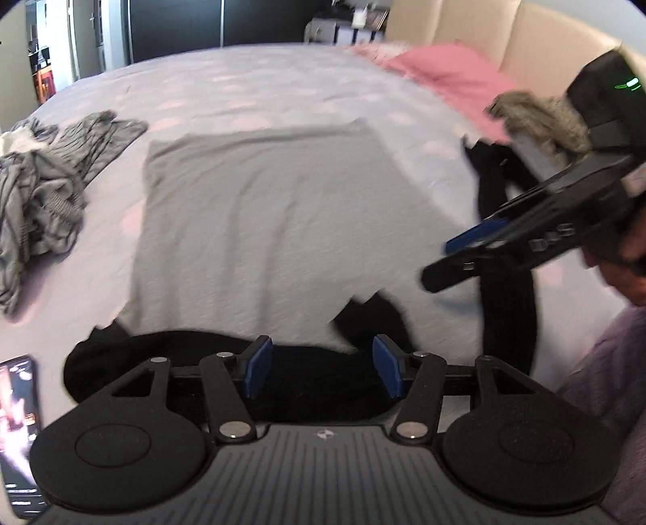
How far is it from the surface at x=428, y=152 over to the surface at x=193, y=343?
around 50.1 cm
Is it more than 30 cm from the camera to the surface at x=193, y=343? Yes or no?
no
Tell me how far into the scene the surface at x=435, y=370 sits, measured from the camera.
around 8.9 cm
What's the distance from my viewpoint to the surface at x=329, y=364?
around 22.3 cm
